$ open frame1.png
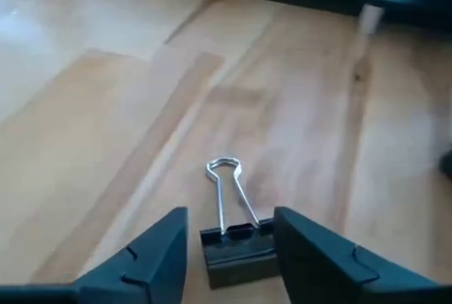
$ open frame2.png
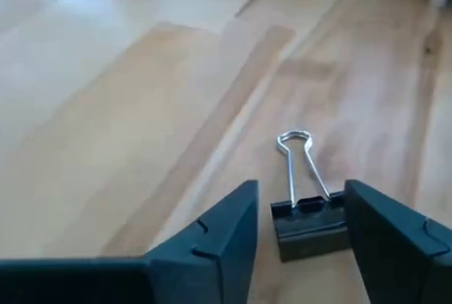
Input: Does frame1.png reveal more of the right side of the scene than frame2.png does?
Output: yes
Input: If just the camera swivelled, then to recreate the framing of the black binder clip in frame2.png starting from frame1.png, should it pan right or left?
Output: left
